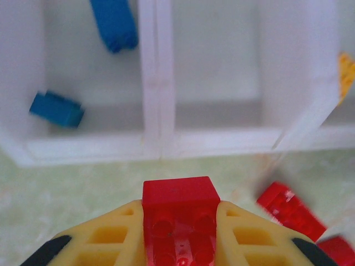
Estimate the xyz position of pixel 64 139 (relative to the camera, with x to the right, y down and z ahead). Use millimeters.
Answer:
(-91, 5, 175)

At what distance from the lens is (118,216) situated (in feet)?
0.250

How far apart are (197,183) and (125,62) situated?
16.7 cm

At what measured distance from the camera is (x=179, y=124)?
224 mm

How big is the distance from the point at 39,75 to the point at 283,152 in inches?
10.17

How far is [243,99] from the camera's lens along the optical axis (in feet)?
0.757

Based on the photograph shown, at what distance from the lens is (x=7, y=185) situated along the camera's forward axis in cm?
21.1

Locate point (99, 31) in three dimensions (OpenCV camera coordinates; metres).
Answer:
(-0.068, -0.088, 0.187)

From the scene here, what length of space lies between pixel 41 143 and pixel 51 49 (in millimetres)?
101

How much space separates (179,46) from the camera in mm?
224

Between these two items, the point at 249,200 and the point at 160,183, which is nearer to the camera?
the point at 160,183

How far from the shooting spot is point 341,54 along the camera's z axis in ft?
0.719

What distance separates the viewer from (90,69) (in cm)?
21.7

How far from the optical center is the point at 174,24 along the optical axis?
22.4 centimetres

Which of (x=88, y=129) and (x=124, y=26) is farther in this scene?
(x=88, y=129)

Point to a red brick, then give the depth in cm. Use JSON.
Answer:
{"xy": [181, 194], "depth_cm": 8.8}

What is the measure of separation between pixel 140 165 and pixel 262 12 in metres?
0.201

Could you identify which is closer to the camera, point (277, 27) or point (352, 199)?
point (277, 27)
